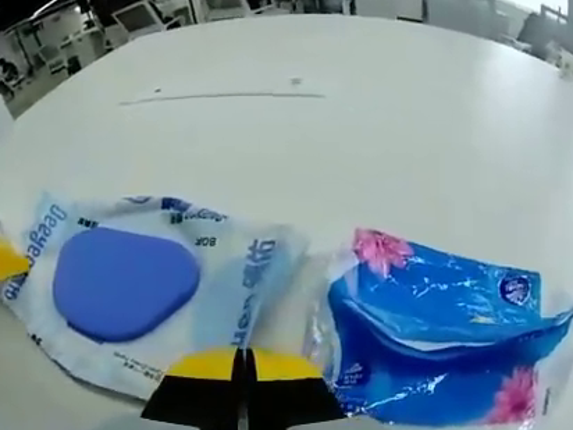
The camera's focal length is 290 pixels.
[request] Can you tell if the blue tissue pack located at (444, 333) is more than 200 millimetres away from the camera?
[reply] no
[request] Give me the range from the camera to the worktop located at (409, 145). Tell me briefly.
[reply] Close to 237 millimetres.
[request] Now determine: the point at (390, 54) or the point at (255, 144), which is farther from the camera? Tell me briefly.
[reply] Farther: the point at (390, 54)
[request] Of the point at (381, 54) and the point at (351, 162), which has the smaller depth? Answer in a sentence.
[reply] That would be the point at (351, 162).
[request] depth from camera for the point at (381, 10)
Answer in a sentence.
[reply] I'd say 2151 millimetres.
